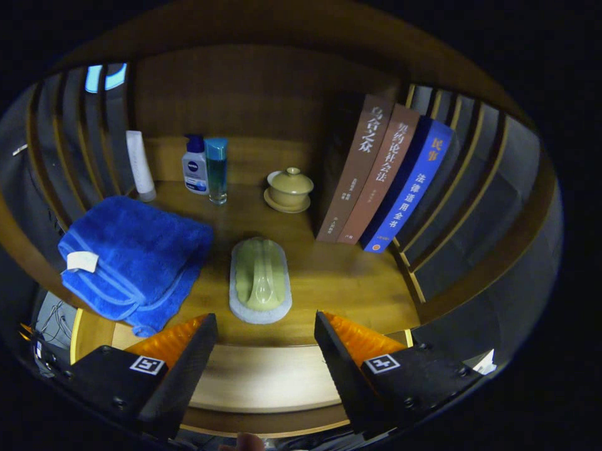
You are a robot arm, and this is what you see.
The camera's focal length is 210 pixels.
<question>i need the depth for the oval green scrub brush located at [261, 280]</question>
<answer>roughly 20.0 centimeters</answer>
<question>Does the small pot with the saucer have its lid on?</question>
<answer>Yes, the lid is on.</answer>
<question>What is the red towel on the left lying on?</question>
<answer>The towel is blue, and it's lying on a wooden surface.</answer>
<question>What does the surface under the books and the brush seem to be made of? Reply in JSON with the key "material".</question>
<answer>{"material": "wood"}</answer>
